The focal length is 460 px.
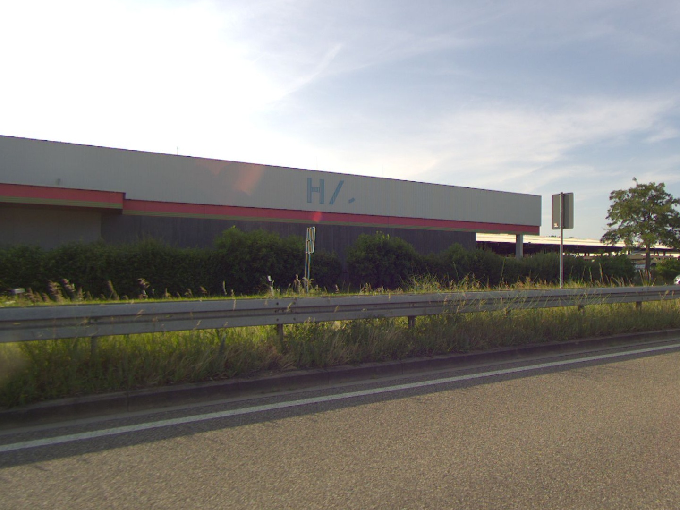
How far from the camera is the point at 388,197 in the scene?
143 ft

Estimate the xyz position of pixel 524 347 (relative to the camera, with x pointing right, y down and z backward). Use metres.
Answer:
(2.78, 1.34, -6.74)

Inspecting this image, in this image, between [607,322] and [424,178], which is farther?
[424,178]

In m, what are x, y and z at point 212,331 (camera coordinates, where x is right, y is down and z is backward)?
(-1.48, 0.87, -5.67)

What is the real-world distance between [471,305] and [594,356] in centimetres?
190

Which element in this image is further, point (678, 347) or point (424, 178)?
point (424, 178)

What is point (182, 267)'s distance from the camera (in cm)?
2692

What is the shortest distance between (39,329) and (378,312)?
3.78 m

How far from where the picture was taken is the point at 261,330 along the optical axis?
6034mm

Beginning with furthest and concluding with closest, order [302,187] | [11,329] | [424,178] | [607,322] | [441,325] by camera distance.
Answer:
[424,178] > [302,187] > [607,322] > [441,325] > [11,329]

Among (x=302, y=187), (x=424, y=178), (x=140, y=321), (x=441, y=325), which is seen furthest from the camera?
(x=424, y=178)

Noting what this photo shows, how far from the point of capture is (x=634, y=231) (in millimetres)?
49032

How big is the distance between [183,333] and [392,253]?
27.4m

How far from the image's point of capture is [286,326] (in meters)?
6.10

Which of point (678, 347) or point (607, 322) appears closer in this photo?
point (678, 347)

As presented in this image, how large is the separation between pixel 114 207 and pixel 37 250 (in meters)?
8.91

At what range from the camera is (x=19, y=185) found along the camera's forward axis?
28686 mm

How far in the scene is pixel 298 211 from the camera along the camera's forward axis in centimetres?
4012

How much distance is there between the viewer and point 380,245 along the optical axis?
3197 centimetres

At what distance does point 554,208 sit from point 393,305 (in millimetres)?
7242

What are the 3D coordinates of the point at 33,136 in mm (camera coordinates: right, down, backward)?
(-19750, -7397, -32502)

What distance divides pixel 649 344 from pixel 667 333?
4.92 feet

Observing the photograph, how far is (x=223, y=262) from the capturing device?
27.8m
